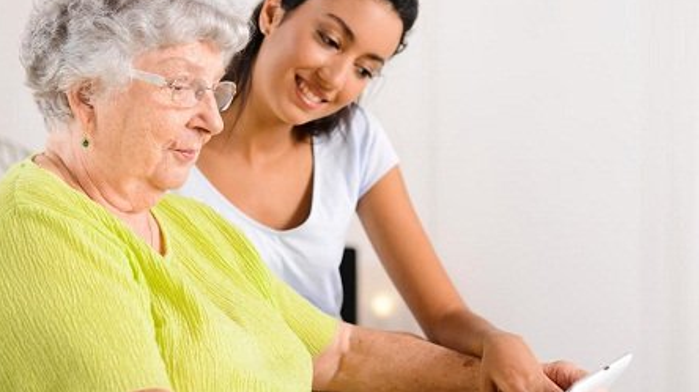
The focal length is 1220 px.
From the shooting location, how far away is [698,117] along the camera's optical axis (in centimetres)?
339

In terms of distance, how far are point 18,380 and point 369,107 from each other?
9.45 ft

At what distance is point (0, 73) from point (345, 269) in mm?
1184

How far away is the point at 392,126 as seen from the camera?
3.99 meters

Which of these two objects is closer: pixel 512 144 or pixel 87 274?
pixel 87 274

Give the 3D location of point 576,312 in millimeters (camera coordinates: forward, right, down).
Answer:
(3691, 687, 352)

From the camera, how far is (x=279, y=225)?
226 centimetres

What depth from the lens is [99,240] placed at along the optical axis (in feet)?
4.30

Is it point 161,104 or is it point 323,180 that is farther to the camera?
point 323,180

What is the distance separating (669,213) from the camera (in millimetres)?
3443

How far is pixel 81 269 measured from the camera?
4.09 ft

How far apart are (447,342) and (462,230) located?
1.87m

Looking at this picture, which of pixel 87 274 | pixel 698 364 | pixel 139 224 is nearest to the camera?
pixel 87 274

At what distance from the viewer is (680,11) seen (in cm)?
341

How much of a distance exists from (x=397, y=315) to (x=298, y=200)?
173 centimetres

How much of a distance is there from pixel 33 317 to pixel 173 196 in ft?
1.76

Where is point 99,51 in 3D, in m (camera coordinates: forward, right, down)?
(1.37, -0.28, -0.16)

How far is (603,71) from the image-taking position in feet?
11.9

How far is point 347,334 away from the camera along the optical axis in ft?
6.23

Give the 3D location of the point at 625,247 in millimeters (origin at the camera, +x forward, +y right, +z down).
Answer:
(3601, 815, 153)

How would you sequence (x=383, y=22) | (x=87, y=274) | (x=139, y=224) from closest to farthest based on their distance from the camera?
(x=87, y=274) → (x=139, y=224) → (x=383, y=22)

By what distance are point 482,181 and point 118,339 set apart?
2.74m

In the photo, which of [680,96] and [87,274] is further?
[680,96]
